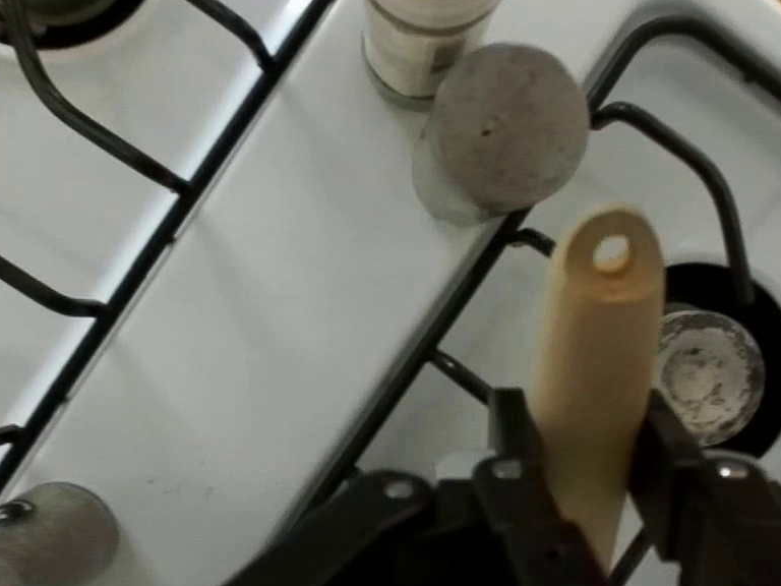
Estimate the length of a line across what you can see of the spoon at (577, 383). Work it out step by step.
True size ≈ 2.3 cm
Endpoints: (534, 376), (650, 395)
Size in the image = √((650 - 534)² + (395 - 376)²) = 118 px
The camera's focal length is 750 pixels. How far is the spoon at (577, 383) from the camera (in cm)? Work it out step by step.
Depth = focal length × true size / size in the image = 750 × 2.3 / 118 = 14.6 cm
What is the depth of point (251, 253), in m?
0.290
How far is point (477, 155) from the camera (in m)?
0.206
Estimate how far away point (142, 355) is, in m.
0.290
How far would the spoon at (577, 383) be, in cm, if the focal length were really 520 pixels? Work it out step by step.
Depth = focal length × true size / size in the image = 520 × 2.3 / 118 = 10.1 cm
